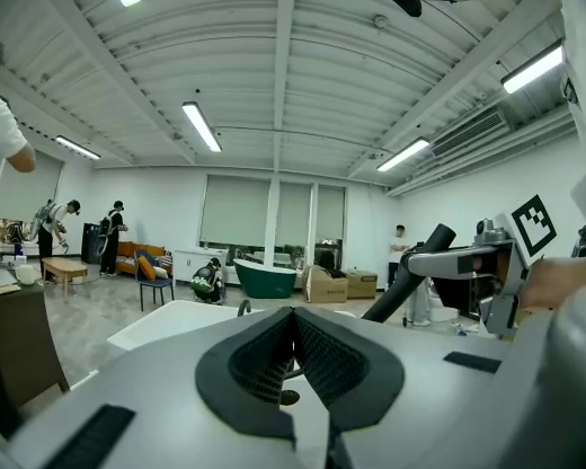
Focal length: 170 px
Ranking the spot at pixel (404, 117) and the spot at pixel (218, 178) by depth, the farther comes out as the spot at pixel (218, 178).
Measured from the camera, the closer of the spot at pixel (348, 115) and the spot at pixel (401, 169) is the spot at pixel (348, 115).
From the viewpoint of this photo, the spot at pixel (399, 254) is 3.69 metres away.
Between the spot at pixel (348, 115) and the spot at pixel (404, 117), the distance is 0.76 metres.
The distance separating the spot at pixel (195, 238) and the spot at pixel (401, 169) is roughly 4.87 metres.
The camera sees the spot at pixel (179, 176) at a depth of 3.47 metres.
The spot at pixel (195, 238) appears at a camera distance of 3.50 metres.
